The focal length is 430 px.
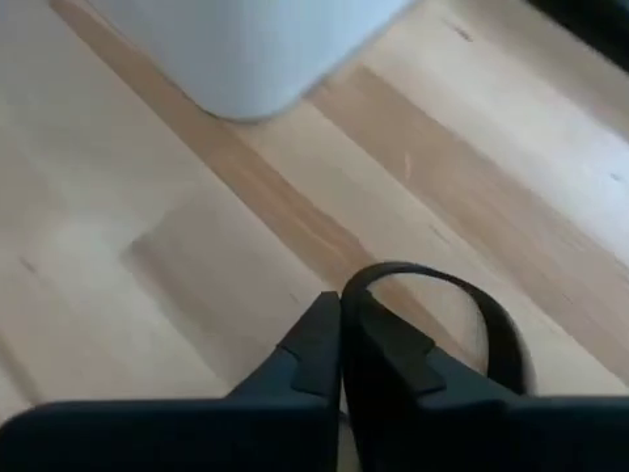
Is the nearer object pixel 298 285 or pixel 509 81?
pixel 298 285

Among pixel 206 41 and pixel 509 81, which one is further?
pixel 509 81

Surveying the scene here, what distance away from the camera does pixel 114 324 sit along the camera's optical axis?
5.31 inches

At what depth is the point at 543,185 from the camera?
0.151 metres

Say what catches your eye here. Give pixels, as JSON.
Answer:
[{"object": "black rubber band", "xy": [447, 315]}]

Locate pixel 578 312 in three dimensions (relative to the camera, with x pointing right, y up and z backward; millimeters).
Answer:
(86, -25, -138)

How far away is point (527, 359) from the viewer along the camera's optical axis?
0.437ft

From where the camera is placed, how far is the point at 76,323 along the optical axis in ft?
0.442

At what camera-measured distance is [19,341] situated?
0.133 m

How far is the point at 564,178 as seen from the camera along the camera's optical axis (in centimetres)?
15.2

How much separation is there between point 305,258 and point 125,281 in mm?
60

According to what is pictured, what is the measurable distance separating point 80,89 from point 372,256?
0.126 metres

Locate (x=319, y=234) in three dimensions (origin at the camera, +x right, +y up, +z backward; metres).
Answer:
(0.002, 0.001, -0.145)

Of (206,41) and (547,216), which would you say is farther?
(547,216)

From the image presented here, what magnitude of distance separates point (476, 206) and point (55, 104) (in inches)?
6.26

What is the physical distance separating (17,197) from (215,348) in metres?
0.089

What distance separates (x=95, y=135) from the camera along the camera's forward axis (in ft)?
0.507

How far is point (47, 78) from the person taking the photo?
16.1cm
